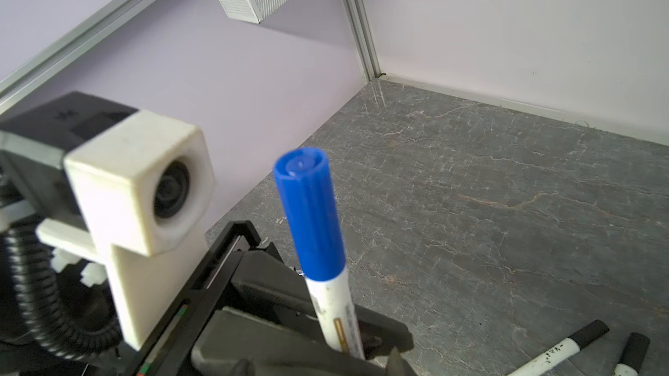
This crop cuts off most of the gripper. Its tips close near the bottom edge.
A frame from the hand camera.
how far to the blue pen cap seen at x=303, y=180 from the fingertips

About 6.6 cm straight-line.

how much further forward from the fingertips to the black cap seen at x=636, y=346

It's 11.8 cm.

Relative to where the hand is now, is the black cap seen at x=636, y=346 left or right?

I'm going with right.

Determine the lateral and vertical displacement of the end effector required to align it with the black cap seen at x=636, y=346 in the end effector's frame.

It's 30.1 cm to the right and 13.5 cm down.

